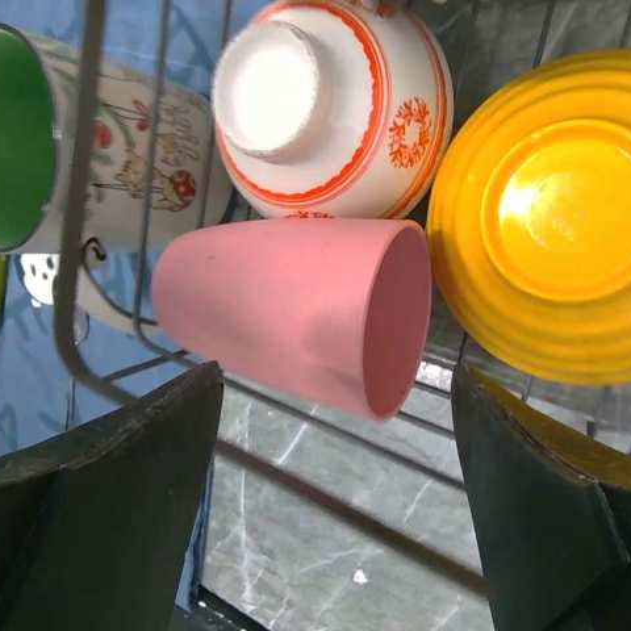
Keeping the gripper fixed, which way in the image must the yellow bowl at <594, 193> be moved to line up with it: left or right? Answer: Left.
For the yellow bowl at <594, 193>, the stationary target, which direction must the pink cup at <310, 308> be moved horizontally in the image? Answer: Right.
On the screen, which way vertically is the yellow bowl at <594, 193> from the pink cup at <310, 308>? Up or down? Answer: Up.
